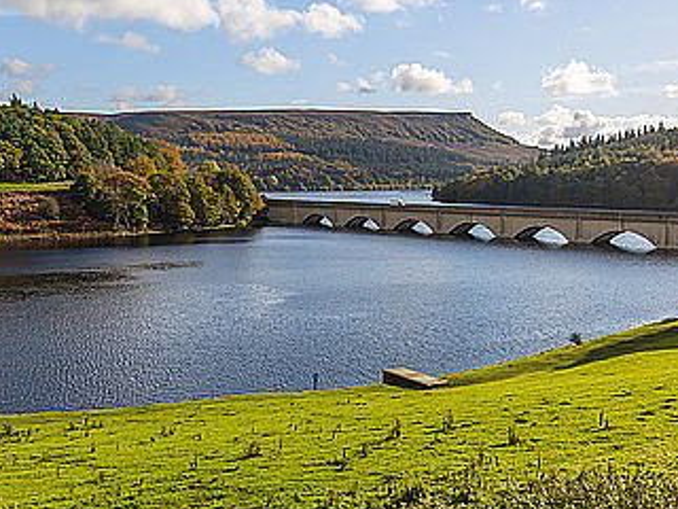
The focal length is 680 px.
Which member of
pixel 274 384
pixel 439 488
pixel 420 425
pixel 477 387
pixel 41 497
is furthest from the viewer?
pixel 274 384

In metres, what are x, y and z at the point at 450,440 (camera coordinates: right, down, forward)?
(3.12, 5.21, 18.78)

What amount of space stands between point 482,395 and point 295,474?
12.6m

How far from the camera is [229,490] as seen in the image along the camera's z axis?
1553 centimetres

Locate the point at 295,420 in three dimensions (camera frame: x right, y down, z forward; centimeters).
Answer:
(-155, 606, 2454)

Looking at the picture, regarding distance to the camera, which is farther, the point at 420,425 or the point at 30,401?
the point at 30,401

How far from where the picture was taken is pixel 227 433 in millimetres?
23235

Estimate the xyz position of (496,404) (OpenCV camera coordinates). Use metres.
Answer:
(5.58, 5.30, 23.68)

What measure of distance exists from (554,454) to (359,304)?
49.4m

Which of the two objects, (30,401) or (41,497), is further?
(30,401)

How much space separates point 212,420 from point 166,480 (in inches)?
388

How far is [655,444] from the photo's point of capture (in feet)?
52.9

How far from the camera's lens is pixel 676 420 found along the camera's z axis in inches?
719

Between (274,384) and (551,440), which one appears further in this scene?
(274,384)

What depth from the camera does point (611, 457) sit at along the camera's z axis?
1532cm

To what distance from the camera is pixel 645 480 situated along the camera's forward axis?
11.6m

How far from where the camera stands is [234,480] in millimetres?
16444

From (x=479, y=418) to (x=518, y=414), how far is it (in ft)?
3.94

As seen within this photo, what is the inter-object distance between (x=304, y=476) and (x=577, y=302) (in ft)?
180

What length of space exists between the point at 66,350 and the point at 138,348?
4.67m

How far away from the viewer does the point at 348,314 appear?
59.7 m

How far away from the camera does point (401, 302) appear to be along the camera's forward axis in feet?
218

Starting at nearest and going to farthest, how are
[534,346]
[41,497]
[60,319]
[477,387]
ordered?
1. [41,497]
2. [477,387]
3. [534,346]
4. [60,319]
